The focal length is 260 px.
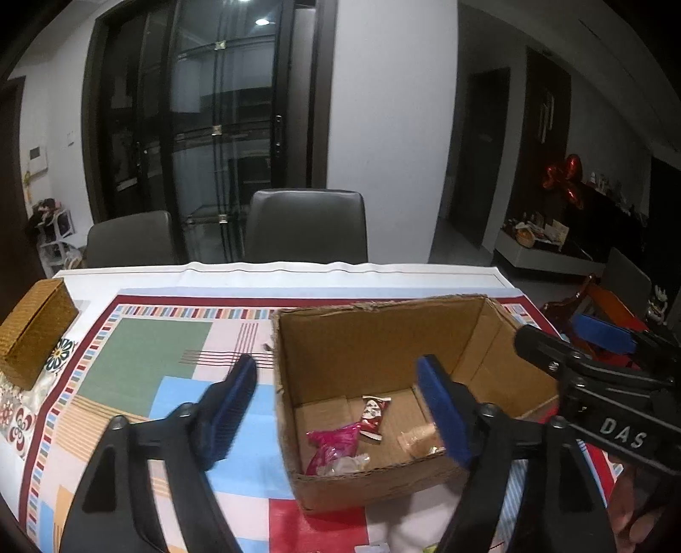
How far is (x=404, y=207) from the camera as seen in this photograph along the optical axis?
4.155 feet

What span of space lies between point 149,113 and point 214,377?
62.69 inches

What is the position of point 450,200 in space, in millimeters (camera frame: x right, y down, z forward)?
(1552, -1223, 3204)

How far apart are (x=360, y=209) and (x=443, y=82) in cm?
86.0

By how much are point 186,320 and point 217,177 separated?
3.670ft

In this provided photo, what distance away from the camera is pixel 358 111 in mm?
987

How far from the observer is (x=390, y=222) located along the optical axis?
130.9cm

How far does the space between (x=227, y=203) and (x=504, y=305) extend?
1387 millimetres

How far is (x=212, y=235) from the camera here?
143.0 centimetres

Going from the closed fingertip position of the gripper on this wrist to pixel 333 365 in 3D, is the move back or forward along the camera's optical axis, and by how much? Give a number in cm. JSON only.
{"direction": "forward", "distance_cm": 13.7}

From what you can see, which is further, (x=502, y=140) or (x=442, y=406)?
(x=502, y=140)

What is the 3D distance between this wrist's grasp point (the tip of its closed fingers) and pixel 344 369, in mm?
151

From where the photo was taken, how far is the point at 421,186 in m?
1.205

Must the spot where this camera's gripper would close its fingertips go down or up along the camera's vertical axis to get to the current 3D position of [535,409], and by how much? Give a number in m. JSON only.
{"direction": "down", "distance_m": 0.052}

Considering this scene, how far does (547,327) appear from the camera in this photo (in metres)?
0.440

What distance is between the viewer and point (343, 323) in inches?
9.41

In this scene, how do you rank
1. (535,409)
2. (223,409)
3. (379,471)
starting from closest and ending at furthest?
(223,409) → (379,471) → (535,409)

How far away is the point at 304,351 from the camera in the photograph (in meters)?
0.249

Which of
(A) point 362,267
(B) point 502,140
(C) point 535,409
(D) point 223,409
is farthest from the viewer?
(B) point 502,140

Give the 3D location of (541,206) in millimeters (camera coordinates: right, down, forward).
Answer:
(2030, -823, 1932)

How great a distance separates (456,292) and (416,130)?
3.010ft

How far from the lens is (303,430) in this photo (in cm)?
26.4

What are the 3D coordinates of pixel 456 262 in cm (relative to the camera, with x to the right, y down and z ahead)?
(112.4, -25.8, 230.1)

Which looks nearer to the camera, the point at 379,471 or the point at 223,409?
the point at 223,409

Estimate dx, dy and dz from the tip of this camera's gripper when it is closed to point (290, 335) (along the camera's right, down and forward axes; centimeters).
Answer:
(-4.2, 0.7, 10.4)

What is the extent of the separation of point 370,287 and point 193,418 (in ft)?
1.576
